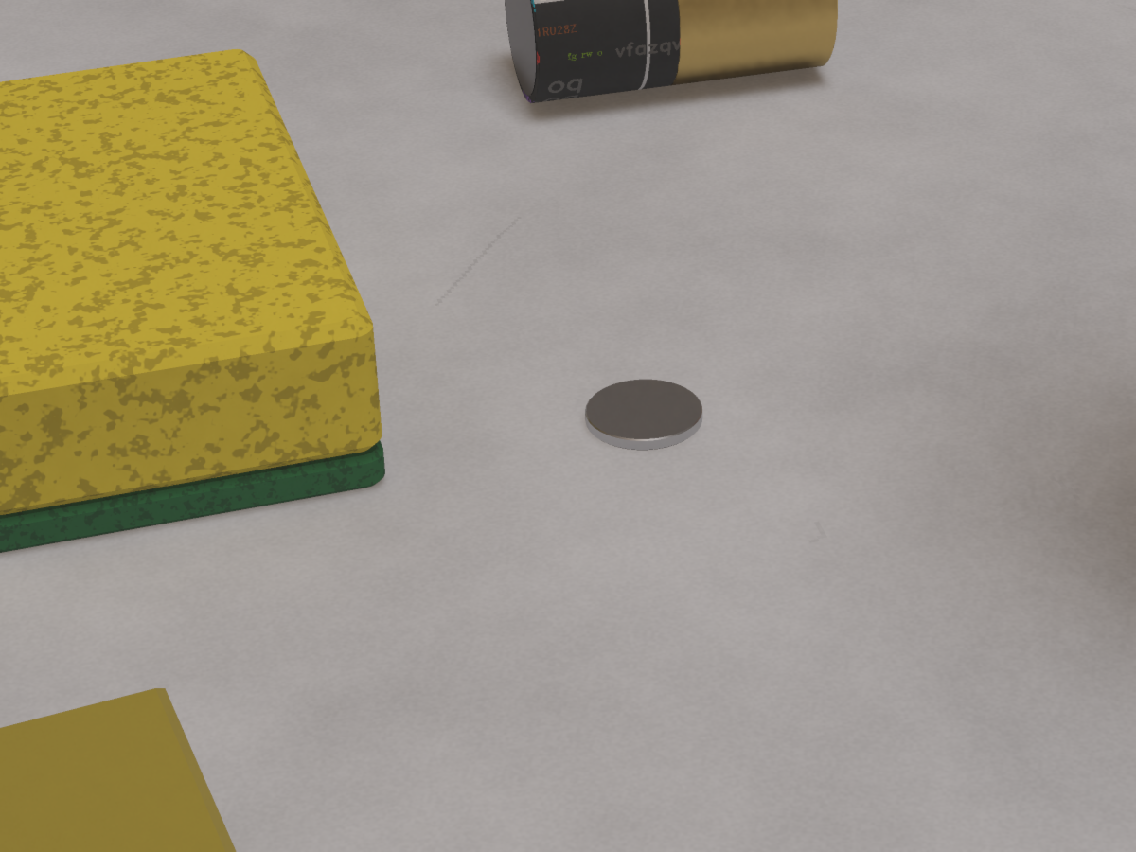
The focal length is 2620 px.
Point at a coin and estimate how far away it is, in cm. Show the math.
Location: (644, 414)
Edge pixels: (585, 414), (701, 414)
Size in the image = 701 − 585 = 116 px
Real size ≈ 1.9 cm
Distance = focal length × real size / size in the image = 2620 × 1.9 / 116 = 42.9 cm
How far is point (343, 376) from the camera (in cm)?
39.4
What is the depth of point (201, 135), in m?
0.45
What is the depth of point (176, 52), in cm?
55.3
